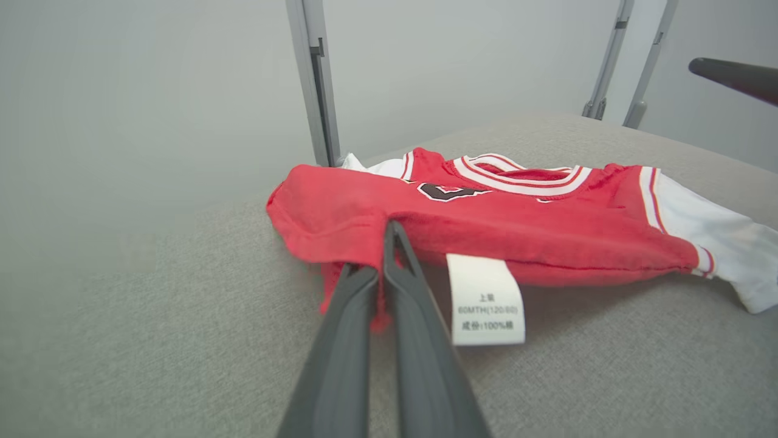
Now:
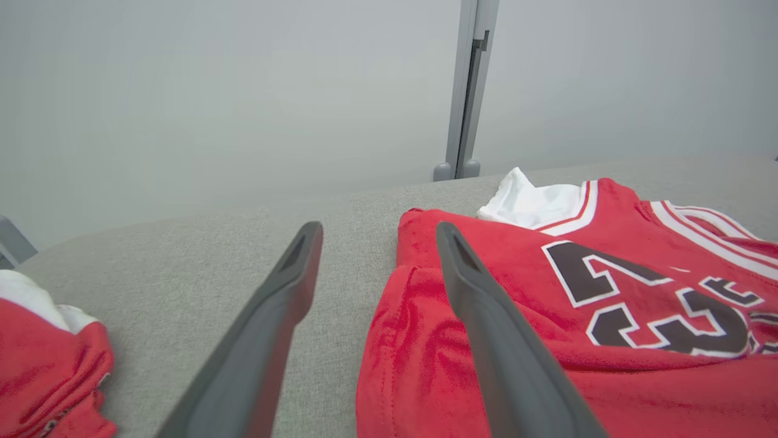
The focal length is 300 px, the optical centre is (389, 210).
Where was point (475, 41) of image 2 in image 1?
[312, 49]
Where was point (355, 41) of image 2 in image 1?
[186, 57]
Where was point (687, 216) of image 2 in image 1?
[477, 164]
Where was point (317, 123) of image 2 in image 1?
[164, 146]
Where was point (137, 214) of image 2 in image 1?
out of view
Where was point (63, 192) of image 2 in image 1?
out of view
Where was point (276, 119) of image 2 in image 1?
[113, 149]
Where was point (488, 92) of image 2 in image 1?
[338, 93]
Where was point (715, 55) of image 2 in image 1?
[517, 40]
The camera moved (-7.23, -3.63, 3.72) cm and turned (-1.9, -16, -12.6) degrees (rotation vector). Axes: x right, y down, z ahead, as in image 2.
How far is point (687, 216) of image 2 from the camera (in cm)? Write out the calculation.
Match in image 1: (477, 164)
Lens distortion: too large to triangulate
Estimated depth ≈ 26.7 cm
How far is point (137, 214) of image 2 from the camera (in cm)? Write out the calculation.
Match in image 1: out of view, so can't triangulate
Estimated depth ≈ 61.7 cm
